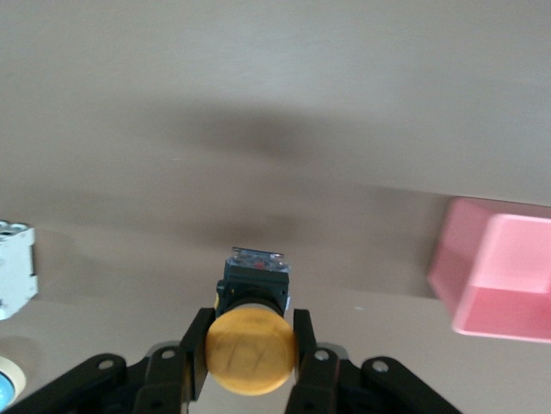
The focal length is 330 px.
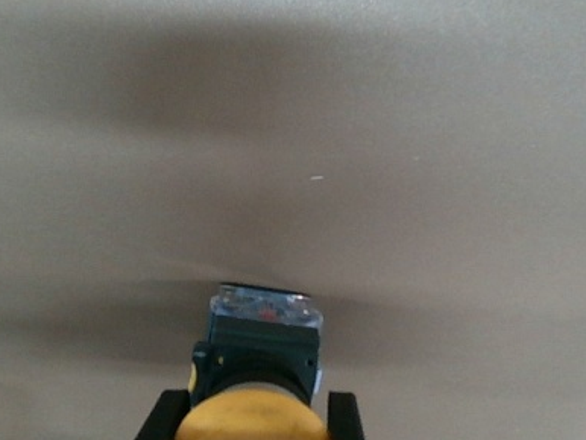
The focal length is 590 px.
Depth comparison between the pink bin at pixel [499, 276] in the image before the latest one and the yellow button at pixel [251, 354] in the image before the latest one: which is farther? Of the pink bin at pixel [499, 276] in the image before the latest one and the yellow button at pixel [251, 354] in the image before the latest one, the one farther from the camera is the pink bin.
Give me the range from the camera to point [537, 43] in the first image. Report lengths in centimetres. The camera is separated from point [537, 43] in the first image by 27.2 centimeters.
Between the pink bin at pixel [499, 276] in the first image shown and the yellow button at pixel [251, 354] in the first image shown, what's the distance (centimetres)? The yellow button at pixel [251, 354] in the first image shown lies at a distance from the pink bin at pixel [499, 276] in the first image shown of about 31.5 centimeters.
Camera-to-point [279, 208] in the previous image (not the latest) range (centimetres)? Seen from the camera, point [279, 208] in the previous image (not the latest) lies at a depth of 31.1 centimeters.
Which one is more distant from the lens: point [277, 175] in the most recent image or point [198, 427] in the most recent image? Between point [198, 427] in the most recent image and point [277, 175] in the most recent image, the one that lies farther from the camera is point [277, 175] in the most recent image.
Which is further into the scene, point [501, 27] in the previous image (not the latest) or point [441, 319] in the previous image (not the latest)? Looking at point [501, 27] in the previous image (not the latest) and point [441, 319] in the previous image (not the latest), the one further back is point [441, 319] in the previous image (not the latest).
